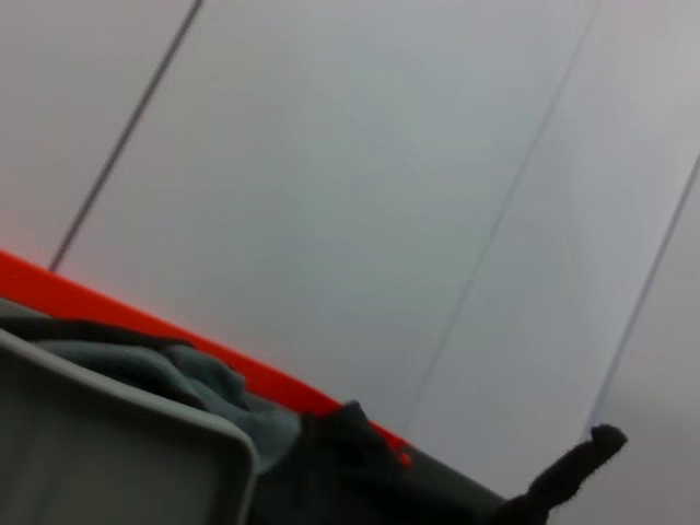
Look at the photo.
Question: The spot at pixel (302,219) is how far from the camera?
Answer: about 52.9 centimetres

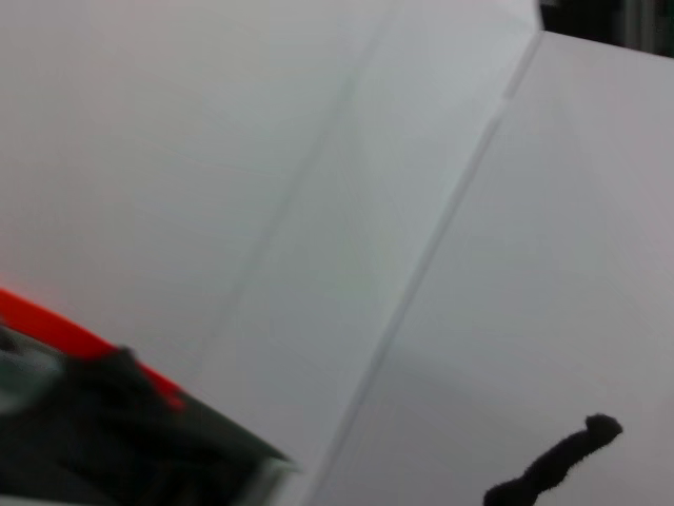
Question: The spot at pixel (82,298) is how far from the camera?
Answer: about 54.2 centimetres

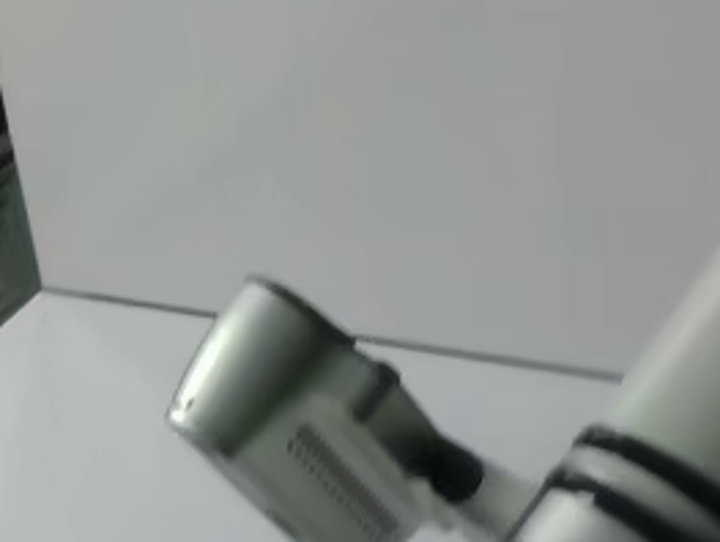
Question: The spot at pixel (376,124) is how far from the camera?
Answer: about 93.3 centimetres

